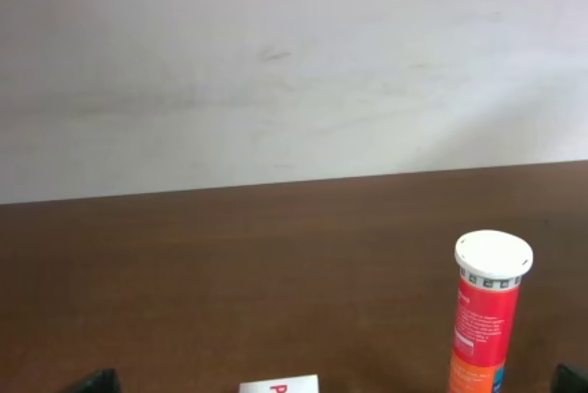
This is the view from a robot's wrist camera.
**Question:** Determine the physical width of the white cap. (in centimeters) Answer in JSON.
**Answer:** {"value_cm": 3.5}

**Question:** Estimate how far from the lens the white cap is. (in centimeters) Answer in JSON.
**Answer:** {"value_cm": 19.8}

